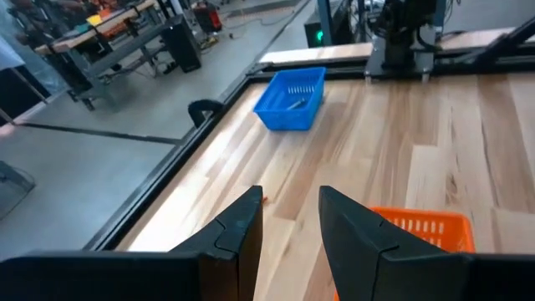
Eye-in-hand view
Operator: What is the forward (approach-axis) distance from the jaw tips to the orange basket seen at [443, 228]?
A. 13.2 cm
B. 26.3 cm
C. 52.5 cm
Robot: A. 13.2 cm
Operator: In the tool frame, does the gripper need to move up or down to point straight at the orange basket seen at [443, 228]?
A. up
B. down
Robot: B. down
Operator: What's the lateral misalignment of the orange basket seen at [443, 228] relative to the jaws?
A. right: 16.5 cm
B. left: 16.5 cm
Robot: A. right: 16.5 cm
